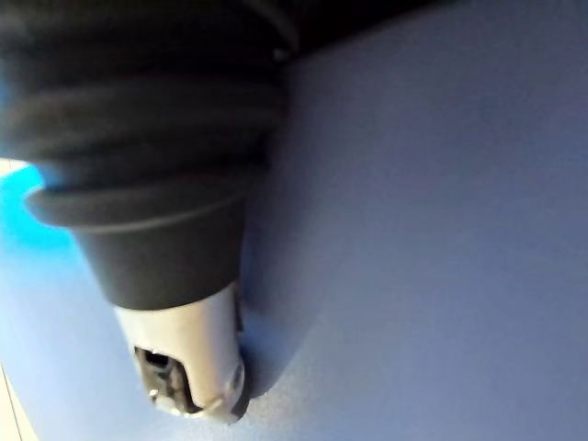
The distance from the camera to the surface at column 164, row 77 is 0.08 metres.
The camera sees the surface at column 173, row 82 at a depth of 0.08 metres.
Judging by eye, the surface at column 198, row 94 is 0.08 metres from the camera.
